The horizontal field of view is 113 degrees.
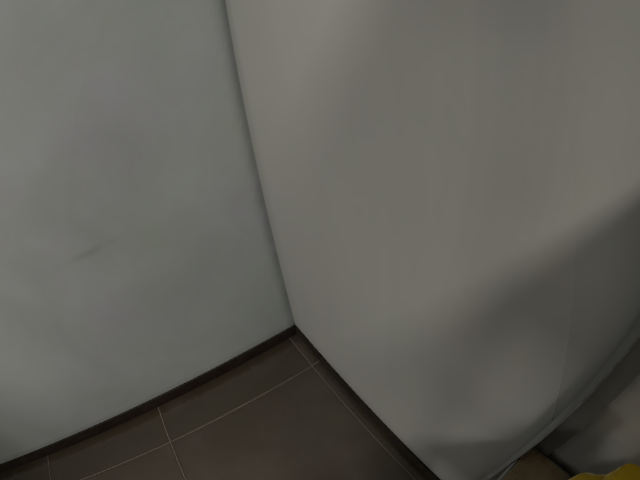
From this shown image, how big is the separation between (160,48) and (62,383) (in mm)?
1034

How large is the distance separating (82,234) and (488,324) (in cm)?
86.4

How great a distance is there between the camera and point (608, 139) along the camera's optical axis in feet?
0.570

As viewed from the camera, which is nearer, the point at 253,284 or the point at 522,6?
the point at 522,6

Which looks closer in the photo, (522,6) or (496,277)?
(522,6)

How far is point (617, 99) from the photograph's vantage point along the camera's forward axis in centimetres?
15.3

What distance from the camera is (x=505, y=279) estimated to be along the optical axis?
327mm

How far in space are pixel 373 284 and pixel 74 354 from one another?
904mm

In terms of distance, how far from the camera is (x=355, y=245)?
0.592m

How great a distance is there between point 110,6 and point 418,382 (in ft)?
3.381

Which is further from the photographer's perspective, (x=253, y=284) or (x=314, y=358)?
(x=314, y=358)

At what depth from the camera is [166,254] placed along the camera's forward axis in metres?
0.822

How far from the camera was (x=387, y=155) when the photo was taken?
0.417 metres

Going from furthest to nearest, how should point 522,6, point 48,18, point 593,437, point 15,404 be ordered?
point 15,404
point 48,18
point 593,437
point 522,6

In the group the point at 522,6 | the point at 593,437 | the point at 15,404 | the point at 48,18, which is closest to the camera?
the point at 522,6

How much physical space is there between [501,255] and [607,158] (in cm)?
16.4

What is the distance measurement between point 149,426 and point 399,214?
1156mm

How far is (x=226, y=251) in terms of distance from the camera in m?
0.932

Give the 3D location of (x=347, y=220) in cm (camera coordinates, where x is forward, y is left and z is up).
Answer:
(57.9, -4.9, 3.5)

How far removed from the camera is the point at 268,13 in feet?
1.608

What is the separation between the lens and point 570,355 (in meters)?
0.271

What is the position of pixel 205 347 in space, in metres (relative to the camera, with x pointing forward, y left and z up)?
(1.044, 0.398, -0.374)

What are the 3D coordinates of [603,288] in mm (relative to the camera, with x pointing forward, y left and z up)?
(219, -263, -45)
